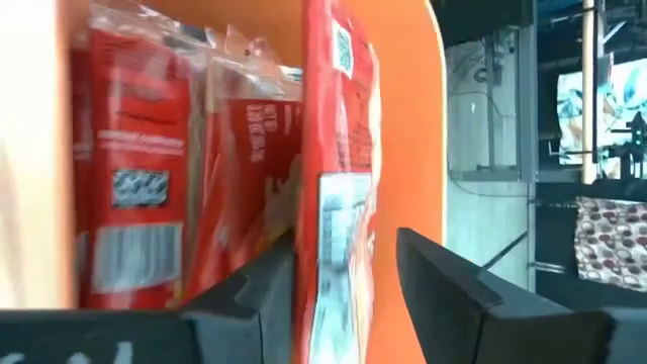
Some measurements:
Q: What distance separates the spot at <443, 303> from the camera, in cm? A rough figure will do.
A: 7
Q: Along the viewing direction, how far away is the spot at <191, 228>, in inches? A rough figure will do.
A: 6
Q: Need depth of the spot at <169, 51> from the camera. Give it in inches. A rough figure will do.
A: 6
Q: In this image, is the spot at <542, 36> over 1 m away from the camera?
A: yes
